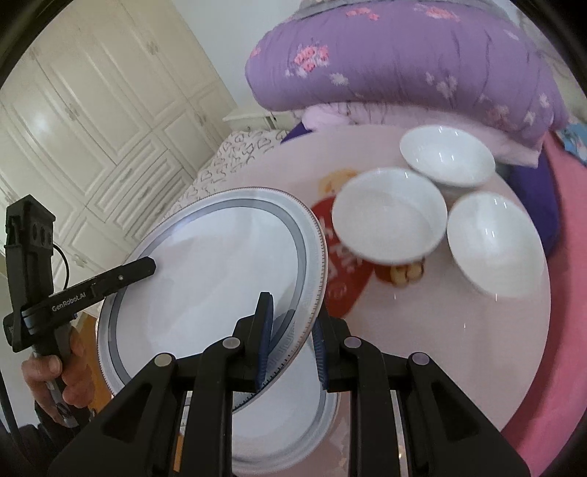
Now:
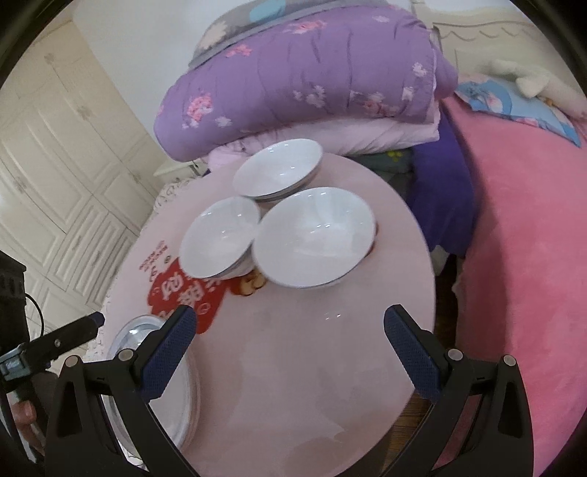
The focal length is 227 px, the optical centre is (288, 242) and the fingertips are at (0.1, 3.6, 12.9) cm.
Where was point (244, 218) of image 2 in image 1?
[428, 201]
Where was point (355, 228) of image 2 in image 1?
[528, 250]
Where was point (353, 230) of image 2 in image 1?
[526, 251]
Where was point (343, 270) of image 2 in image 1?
[531, 288]
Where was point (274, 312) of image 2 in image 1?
[442, 313]
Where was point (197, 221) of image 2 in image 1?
[354, 184]
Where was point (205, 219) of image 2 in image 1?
[365, 185]
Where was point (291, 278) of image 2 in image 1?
[487, 284]
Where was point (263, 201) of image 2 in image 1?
[444, 186]
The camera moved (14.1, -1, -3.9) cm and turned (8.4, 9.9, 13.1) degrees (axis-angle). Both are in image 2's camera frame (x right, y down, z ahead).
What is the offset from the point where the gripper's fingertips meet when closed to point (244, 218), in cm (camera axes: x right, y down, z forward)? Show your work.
In image 1: (428, 201)
Lens distortion: too large to triangulate
Depth ≈ 28.0 cm
Right of the camera = (x - centre x) * depth / focal length = (244 - 288) * 28.0 / 227 = -5.4 cm
Down from the camera = (y - centre y) * depth / focal length = (218 - 242) * 28.0 / 227 = -3.0 cm
Offset = (right, down, depth) - fingertips = (-5.4, -3.0, 28.0) - (0.1, 3.6, 12.9) = (-5.5, -6.6, 15.1) cm
Is that point where the fingertips would close? no
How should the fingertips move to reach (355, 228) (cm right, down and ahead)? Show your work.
In image 1: (528, 250)
Lens distortion: too large to triangulate
Depth ≈ 21.5 cm
Right of the camera ≈ 6.6 cm
Down from the camera ≈ -1.4 cm
Offset = (right, down, depth) - fingertips = (6.6, -1.4, 21.5) - (0.1, 3.6, 12.9) = (6.5, -5.0, 8.6) cm
Is that point where the fingertips would close? no
